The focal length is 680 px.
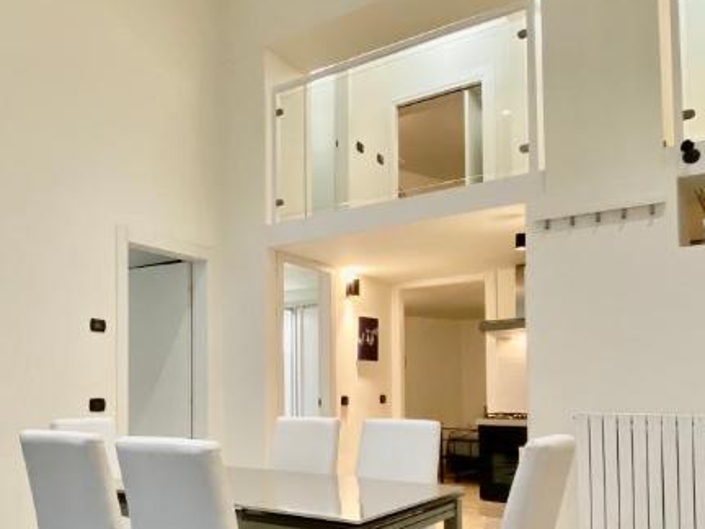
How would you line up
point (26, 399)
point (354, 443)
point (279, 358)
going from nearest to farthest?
point (26, 399)
point (279, 358)
point (354, 443)

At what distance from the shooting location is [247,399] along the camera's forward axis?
5210mm

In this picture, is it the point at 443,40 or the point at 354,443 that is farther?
the point at 354,443

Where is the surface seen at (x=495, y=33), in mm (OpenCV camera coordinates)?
(822, -1397, 4711)

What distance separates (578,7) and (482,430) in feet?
13.8

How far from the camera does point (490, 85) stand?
189 inches

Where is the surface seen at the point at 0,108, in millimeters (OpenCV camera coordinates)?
(-2068, -901, 3804)

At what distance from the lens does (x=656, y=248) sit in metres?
3.95

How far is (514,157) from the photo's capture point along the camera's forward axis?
4515 millimetres

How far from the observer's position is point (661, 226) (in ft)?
13.0

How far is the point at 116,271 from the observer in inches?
174

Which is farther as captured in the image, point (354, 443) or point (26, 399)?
point (354, 443)

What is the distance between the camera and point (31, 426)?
3728 millimetres

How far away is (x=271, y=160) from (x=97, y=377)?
2.24 m

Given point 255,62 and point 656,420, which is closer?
point 656,420

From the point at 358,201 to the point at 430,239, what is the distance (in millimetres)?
618

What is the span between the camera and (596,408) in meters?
3.93

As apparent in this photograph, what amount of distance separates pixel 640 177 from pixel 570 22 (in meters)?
1.02

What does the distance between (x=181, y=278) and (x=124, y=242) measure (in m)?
0.86

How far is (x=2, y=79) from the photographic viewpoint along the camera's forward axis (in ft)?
12.6

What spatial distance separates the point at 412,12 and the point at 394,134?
2.88 ft

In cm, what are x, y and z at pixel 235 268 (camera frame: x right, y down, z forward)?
(-98, 5, 543)

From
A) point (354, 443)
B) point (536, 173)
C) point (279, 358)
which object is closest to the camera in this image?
point (536, 173)
